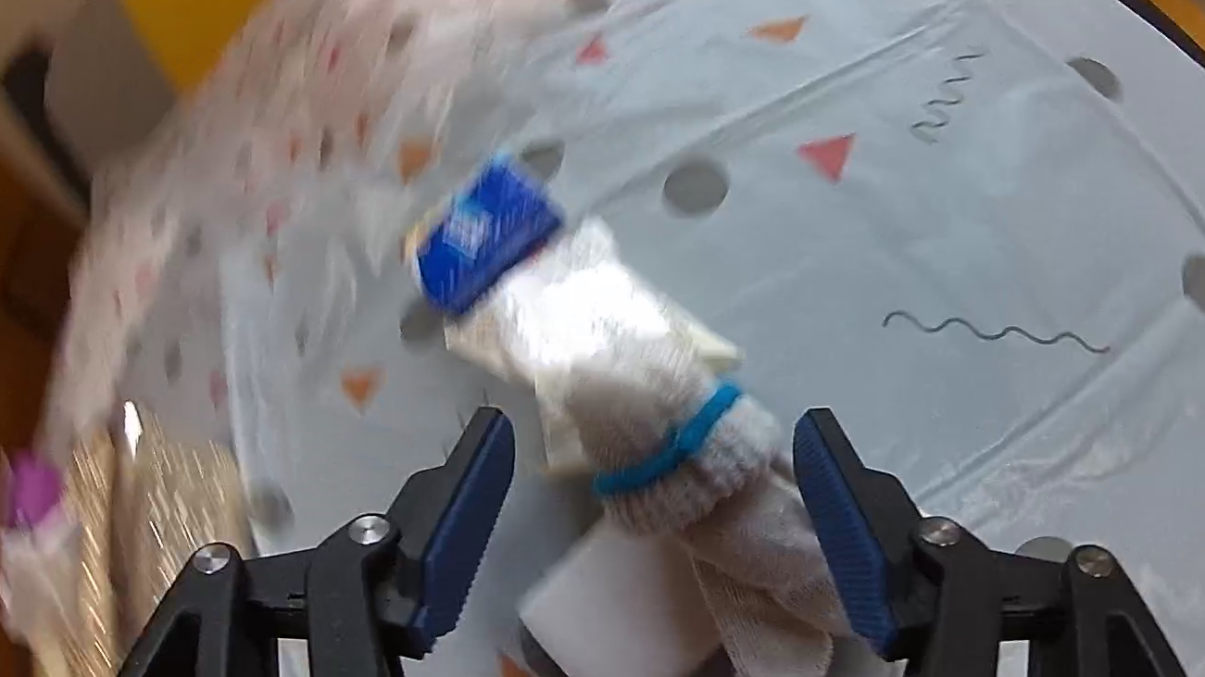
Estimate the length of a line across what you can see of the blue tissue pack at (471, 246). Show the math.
True span ≈ 7.3 cm
Opposite edges: (425, 293), (535, 183)
Span in pixels = √((535 − 425)² + (293 − 183)²) = 156 px
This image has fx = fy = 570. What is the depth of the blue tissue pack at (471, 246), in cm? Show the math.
Distance from the camera = focal length × true span / span in pixels = 570 × 7.3 / 156 = 26.7 cm
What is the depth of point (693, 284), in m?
0.233
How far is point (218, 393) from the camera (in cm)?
31.1
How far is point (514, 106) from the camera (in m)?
0.323
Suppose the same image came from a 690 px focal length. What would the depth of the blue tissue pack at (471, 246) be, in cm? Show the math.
Distance from the camera = focal length × true span / span in pixels = 690 × 7.3 / 156 = 32.3 cm
